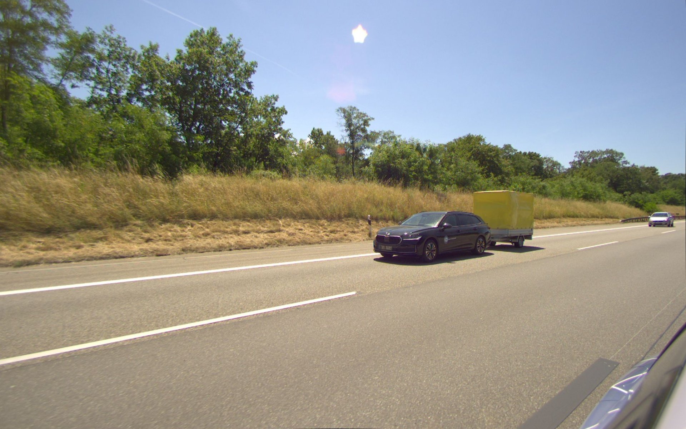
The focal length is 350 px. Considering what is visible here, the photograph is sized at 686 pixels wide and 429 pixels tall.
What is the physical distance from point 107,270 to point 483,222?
11.4 m

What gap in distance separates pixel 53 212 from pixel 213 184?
5853mm

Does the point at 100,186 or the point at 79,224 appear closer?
the point at 79,224

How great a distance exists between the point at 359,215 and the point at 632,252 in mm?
11629

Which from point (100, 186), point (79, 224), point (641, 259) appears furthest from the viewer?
point (100, 186)

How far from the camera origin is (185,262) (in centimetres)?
997

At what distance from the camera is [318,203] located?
18.7 metres

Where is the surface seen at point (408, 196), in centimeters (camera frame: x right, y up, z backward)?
(468, 87, -2386)

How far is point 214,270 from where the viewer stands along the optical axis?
358 inches

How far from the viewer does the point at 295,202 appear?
17600 mm

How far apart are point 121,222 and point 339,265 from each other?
8.18 metres

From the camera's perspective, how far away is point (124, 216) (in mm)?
12508

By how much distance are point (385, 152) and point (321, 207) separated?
10.3 meters

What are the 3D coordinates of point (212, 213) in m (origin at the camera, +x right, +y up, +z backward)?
(-5.18, -0.11, -14.53)

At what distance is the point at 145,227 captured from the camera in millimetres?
12463

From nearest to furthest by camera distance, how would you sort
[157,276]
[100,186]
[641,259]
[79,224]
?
1. [157,276]
2. [641,259]
3. [79,224]
4. [100,186]

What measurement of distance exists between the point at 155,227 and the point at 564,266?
1289 centimetres

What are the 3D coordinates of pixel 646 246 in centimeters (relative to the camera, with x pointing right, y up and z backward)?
(1226, -140, -1412)

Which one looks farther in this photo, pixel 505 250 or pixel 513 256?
pixel 505 250

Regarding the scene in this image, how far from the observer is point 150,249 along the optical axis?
447 inches

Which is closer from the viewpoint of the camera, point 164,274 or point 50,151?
point 164,274

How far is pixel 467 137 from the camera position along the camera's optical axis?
46.9 m

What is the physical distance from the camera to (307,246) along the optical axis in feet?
47.0
